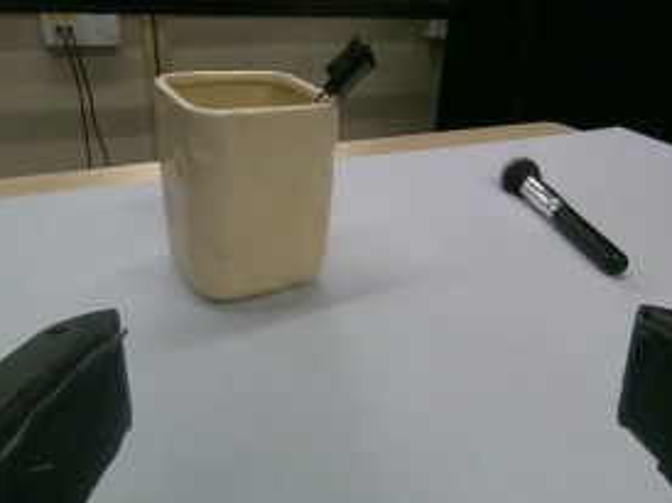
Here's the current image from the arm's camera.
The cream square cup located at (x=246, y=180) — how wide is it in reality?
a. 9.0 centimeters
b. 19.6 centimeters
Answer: a.
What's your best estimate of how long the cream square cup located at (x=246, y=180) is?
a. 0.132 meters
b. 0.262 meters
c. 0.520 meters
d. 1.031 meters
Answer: a.
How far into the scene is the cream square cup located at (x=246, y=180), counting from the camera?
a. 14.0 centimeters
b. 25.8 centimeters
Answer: b.
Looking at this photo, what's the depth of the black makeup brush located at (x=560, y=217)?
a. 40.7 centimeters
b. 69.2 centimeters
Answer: a.
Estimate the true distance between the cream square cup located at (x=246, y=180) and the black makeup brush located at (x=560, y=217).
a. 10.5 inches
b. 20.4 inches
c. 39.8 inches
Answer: a.
